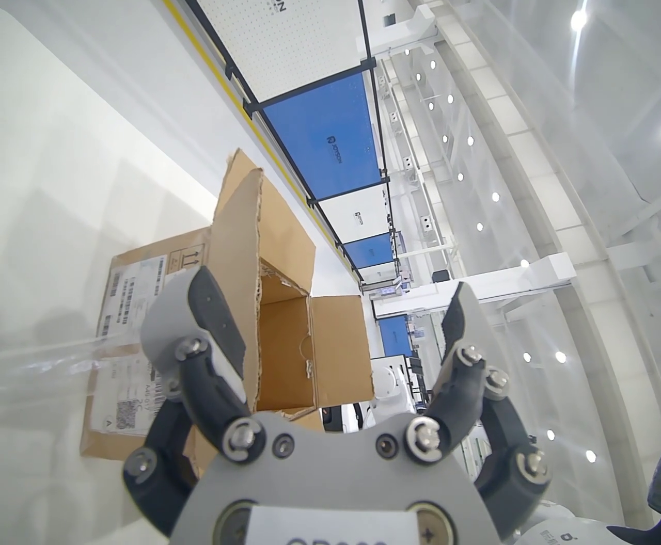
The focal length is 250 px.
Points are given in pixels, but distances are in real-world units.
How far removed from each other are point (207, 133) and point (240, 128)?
1.686 feet

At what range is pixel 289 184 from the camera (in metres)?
2.92

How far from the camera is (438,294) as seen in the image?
7.05m

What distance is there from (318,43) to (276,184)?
1.22m

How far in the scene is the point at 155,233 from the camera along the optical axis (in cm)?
38.5

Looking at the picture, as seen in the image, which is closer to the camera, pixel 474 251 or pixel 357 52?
pixel 357 52

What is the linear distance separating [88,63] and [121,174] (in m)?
1.11

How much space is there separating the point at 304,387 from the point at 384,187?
3.21m

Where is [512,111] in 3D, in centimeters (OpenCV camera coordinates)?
(405.3, -376.1, 545.2)

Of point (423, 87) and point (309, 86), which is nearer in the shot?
point (309, 86)

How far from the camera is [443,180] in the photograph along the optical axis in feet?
23.61

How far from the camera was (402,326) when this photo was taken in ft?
24.70

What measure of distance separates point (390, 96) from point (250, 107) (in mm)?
6469

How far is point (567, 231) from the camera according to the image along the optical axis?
5.03 meters

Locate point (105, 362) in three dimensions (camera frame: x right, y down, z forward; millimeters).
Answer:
(-268, 104, 270)

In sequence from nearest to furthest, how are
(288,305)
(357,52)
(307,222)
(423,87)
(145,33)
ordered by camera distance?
(288,305) < (145,33) < (357,52) < (307,222) < (423,87)

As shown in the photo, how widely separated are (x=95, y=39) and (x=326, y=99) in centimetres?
165.9

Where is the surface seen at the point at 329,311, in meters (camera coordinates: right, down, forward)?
(-0.016, 0.089, 0.567)

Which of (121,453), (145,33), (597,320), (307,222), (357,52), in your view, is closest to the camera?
(121,453)

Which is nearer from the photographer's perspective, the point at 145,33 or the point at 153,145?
the point at 153,145

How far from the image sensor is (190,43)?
1532 mm

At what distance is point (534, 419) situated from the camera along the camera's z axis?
6052 mm

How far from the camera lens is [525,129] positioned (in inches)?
211.69
